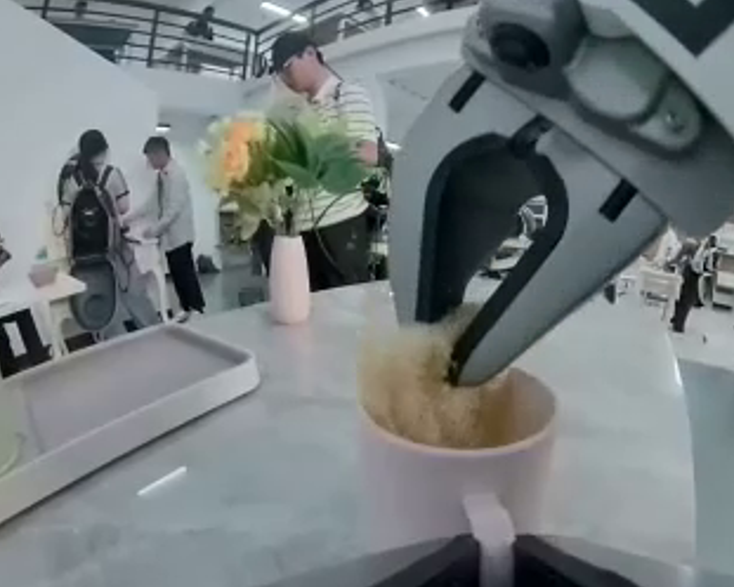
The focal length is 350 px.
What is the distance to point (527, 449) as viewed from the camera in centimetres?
10.2

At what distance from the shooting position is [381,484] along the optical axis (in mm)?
119

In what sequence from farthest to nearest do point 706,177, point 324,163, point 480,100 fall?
point 324,163 → point 480,100 → point 706,177

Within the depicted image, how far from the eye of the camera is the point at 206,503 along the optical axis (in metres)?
0.203

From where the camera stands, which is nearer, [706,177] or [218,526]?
[706,177]

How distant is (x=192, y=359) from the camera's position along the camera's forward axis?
410 mm

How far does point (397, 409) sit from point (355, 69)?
4.577 m

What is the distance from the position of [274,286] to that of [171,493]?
0.370 metres

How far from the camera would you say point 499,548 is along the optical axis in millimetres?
80

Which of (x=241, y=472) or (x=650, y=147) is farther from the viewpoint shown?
(x=241, y=472)

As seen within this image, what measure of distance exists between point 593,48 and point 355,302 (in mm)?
614

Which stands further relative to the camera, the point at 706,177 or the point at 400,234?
the point at 400,234

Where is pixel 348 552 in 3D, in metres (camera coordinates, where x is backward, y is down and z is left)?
(-0.159, 0.131, 0.018)

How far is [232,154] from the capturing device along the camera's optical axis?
17.84 inches

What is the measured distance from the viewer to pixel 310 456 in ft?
0.801

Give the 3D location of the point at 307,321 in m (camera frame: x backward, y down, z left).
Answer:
(-0.572, 0.042, 0.091)

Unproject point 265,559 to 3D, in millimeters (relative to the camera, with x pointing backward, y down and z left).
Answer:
(-159, 132, 62)

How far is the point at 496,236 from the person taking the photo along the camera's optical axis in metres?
0.152

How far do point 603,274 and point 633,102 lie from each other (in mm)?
52

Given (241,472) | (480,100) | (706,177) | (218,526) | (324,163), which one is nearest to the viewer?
(706,177)

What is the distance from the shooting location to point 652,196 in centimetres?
8.1

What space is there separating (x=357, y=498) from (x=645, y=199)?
0.696 feet

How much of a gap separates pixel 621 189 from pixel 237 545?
23.8cm
